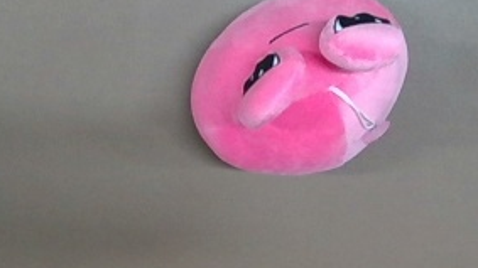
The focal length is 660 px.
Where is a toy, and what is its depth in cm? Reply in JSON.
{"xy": [299, 83], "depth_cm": 51.8}
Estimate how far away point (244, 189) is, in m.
0.656
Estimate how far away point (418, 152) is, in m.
0.650
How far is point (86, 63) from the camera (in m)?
0.622
